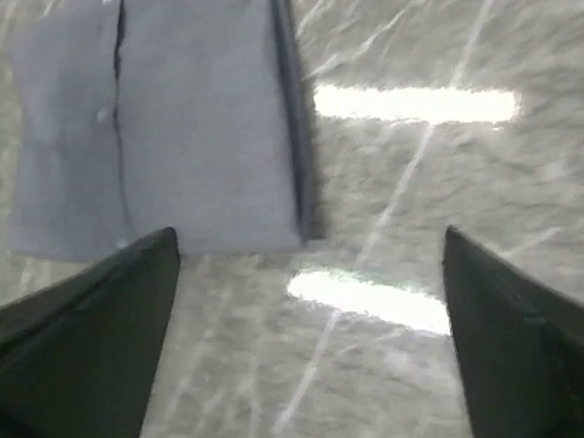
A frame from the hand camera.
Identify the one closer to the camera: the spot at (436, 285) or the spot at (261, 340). the spot at (436, 285)
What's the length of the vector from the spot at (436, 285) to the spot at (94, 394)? 24.3 cm
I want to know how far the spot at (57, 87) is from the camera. 44.7 cm
